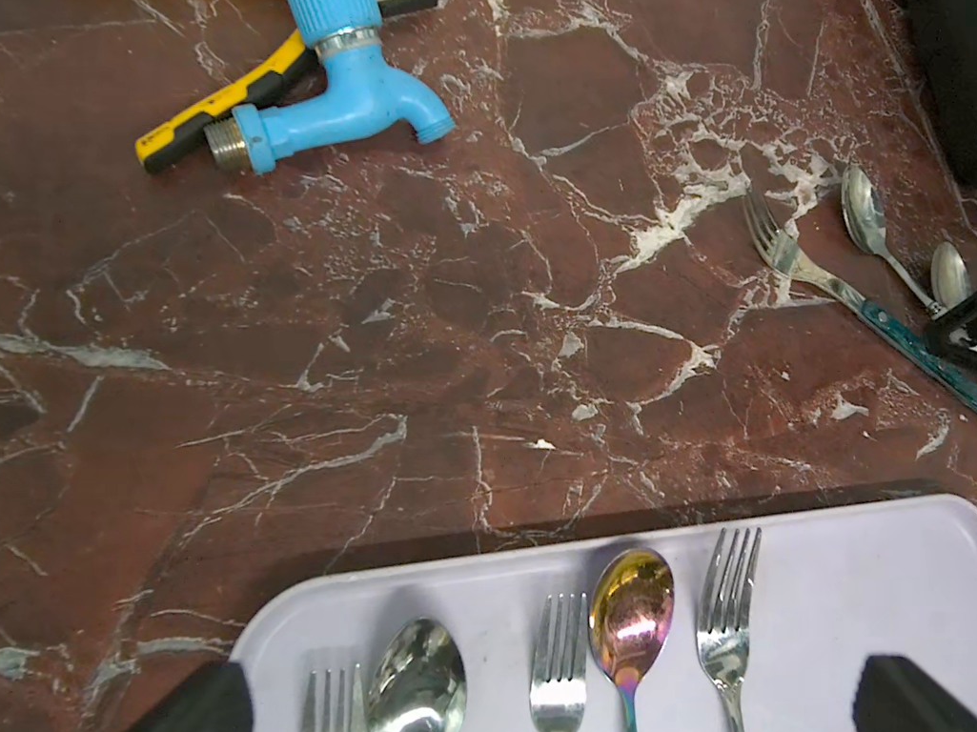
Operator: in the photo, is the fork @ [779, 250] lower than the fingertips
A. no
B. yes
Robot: A
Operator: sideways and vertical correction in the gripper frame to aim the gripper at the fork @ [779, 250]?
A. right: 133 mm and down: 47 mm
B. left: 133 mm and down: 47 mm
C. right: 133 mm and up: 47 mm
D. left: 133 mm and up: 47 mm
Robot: A
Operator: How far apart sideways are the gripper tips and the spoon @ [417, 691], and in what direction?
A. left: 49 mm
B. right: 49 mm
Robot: A
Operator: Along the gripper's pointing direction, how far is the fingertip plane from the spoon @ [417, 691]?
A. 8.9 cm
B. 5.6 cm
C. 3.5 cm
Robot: A
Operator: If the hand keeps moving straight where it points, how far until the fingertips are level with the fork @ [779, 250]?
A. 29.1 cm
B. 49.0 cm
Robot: A
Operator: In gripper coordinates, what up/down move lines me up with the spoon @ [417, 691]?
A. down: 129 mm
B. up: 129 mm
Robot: A
